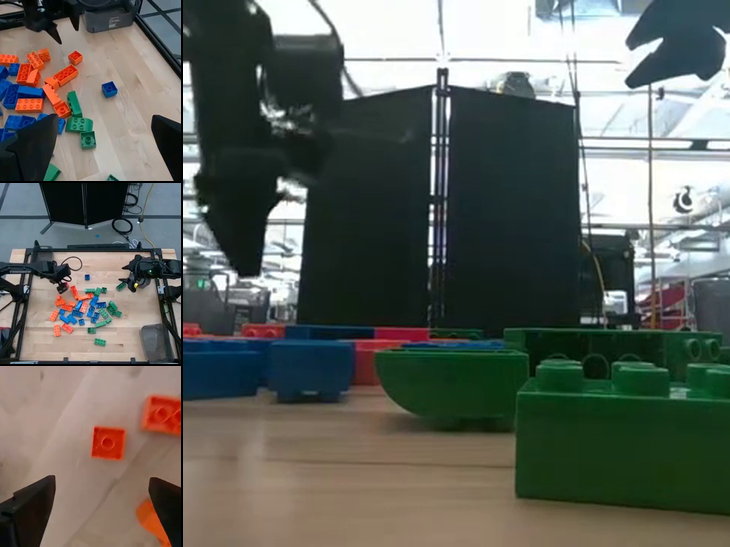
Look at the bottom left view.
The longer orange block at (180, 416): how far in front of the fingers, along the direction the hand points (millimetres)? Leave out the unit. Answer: 58
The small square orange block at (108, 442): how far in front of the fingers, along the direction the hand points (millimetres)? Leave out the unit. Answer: 59
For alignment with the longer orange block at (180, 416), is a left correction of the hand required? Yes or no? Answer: No.
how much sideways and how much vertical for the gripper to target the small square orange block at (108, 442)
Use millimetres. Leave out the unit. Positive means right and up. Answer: (9, 15)
